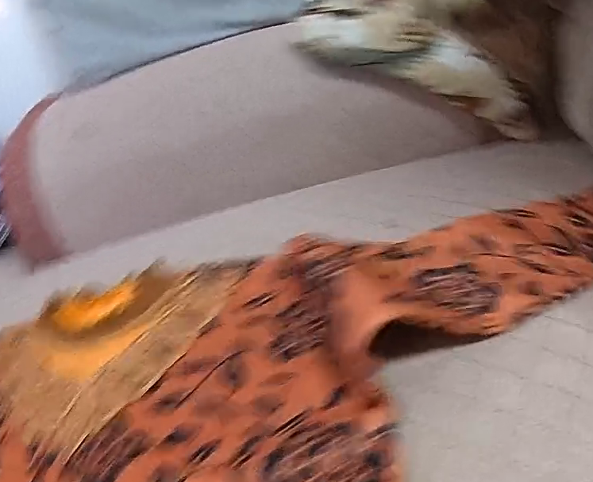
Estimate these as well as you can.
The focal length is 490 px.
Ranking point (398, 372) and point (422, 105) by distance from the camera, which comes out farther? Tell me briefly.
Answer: I'd go with point (422, 105).
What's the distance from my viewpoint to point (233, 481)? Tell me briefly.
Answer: 10.2 inches.
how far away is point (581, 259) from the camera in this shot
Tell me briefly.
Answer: Roughly 15.7 inches.
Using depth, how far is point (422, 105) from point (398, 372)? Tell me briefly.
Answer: I'd say 18.1 inches.
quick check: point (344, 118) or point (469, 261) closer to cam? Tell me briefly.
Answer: That would be point (469, 261).
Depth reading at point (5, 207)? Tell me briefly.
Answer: Maybe 27.8 inches.
